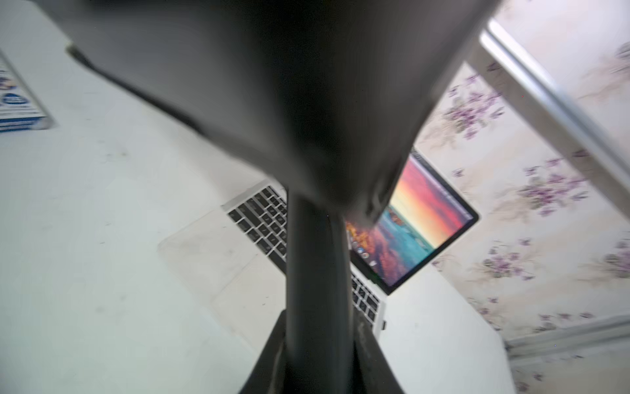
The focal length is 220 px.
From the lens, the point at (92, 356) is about 17.9 centimetres away.
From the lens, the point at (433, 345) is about 42.5 centimetres away.
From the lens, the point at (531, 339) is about 58.5 centimetres away.
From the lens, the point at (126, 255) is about 22.8 centimetres away.
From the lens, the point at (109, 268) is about 21.5 centimetres away.
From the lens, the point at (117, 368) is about 18.3 centimetres away.
